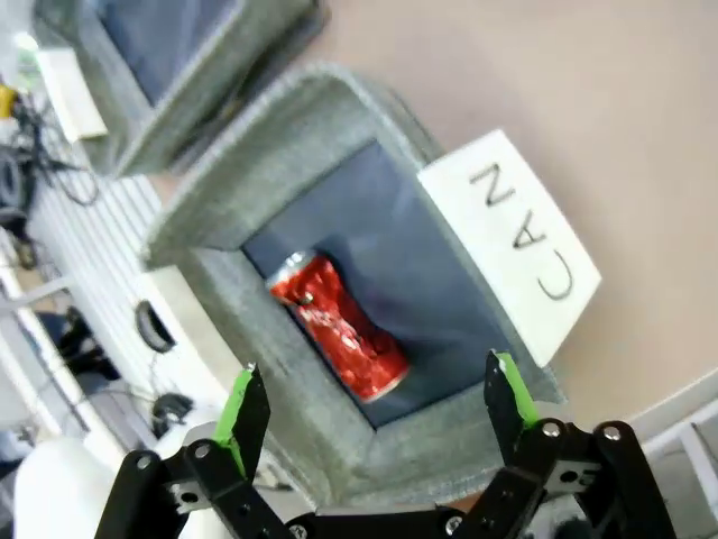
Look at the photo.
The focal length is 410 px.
Comparing the surface at (x=507, y=97) and the surface at (x=465, y=288), the more distant object is the surface at (x=465, y=288).
The image puts the surface at (x=585, y=267) at a depth of 250 millimetres.
The surface at (x=500, y=512) is at a depth of 67 millimetres.
From the viewpoint of this photo, the surface at (x=534, y=412) is 102 millimetres away.
